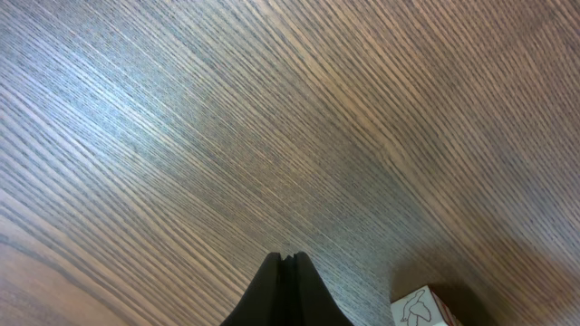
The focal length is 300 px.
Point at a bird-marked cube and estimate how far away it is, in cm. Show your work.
Pixel: (420, 311)
Opposite edges: (391, 306), (446, 306)
Size in the image = 446 - 391 = 55 px
True size ≈ 3.5 cm
Distance = focal length × true size / size in the image = 300 × 3.5 / 55 = 19.1 cm
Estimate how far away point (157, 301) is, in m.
0.224
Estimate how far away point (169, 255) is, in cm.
20.6
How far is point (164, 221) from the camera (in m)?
0.195
